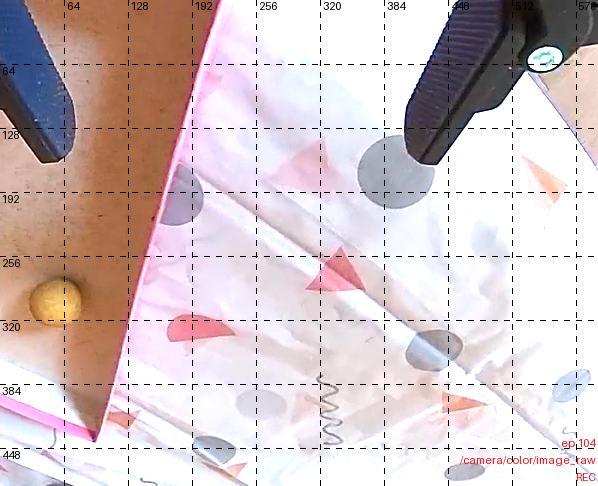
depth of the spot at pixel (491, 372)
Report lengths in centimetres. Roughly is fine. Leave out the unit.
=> 25
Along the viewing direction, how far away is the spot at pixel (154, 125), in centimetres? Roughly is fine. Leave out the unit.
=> 18
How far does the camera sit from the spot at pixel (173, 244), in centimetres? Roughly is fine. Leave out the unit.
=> 22
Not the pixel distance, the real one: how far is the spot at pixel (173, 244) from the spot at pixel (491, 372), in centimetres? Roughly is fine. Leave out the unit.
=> 18
